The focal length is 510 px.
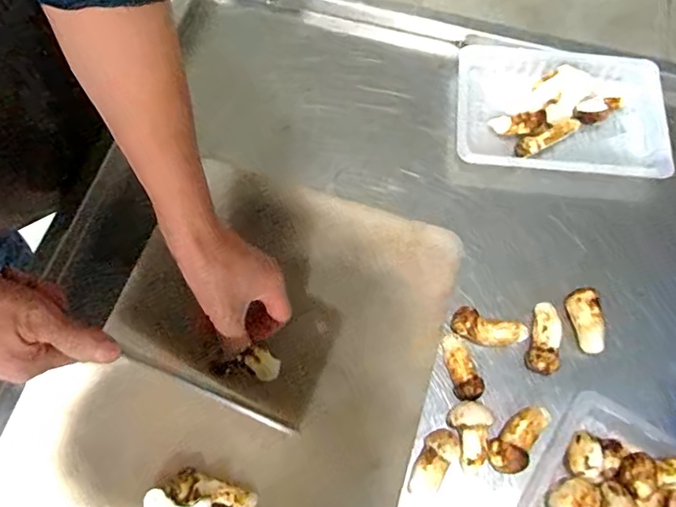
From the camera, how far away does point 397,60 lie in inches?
23.32

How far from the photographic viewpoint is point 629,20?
136.9 centimetres

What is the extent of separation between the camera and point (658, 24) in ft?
4.410

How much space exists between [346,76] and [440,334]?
0.317 meters

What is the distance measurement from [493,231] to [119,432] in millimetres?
388

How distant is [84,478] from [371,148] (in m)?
0.407

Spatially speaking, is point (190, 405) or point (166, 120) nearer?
point (166, 120)

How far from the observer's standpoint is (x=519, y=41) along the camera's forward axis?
0.567m

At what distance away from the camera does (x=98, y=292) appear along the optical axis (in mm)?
470

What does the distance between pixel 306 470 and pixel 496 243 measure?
0.911 ft

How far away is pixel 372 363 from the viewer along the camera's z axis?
0.450 meters

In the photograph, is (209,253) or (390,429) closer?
(209,253)

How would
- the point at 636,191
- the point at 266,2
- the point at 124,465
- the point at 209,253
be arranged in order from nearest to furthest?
1. the point at 209,253
2. the point at 124,465
3. the point at 636,191
4. the point at 266,2

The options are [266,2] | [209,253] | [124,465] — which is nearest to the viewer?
[209,253]

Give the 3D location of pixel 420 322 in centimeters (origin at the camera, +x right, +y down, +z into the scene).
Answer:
(7.5, 6.3, 46.3)

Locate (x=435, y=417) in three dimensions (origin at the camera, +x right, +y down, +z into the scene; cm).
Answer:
(8.4, 14.2, 43.8)

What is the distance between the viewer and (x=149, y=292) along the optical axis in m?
0.460

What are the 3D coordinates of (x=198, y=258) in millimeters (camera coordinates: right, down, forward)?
(-101, 3, 363)

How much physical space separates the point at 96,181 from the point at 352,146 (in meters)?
0.261

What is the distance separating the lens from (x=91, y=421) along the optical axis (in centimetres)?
41.1

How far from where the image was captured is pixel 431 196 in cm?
52.1

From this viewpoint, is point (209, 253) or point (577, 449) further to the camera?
point (577, 449)

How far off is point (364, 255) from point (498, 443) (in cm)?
20.0
